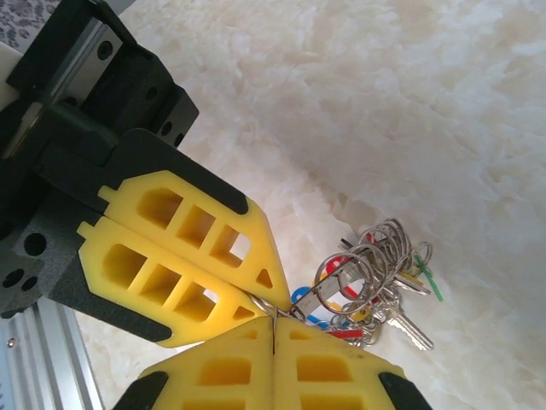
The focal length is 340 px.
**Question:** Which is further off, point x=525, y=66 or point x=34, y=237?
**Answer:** Point x=525, y=66

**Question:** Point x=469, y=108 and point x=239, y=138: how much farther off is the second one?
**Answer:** 75 mm

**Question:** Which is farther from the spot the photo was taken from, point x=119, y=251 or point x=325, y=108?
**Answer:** Point x=325, y=108

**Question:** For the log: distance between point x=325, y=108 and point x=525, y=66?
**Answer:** 169 mm

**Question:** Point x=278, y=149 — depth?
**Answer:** 332 mm

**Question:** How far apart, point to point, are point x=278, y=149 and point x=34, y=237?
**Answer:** 257 mm

